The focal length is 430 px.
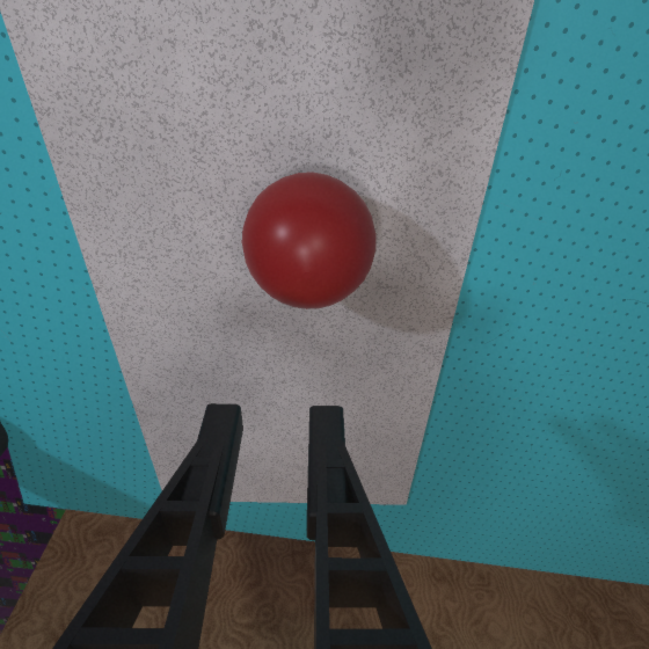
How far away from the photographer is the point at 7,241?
256 mm

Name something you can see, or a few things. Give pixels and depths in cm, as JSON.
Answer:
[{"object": "ball", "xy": [308, 240], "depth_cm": 18.3}]

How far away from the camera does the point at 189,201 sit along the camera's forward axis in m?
0.239

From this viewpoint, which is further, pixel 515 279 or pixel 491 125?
pixel 515 279

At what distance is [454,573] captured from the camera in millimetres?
632

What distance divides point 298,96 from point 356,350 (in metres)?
0.164

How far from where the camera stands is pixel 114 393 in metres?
0.331

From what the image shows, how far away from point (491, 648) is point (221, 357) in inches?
22.16

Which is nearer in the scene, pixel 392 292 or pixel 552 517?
pixel 392 292

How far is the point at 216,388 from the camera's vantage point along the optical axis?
32.4 centimetres

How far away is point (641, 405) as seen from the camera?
337 mm

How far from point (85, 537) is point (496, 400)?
536mm

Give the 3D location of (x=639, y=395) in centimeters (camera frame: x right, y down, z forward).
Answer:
(24.5, 5.5, 33.1)

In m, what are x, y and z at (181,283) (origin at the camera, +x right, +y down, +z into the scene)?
(-0.091, -0.026, 0.270)

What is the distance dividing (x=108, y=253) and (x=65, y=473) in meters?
0.249

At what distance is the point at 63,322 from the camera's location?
29.1cm

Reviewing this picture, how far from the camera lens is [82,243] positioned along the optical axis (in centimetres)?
25.4

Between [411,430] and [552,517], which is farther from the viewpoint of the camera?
[552,517]
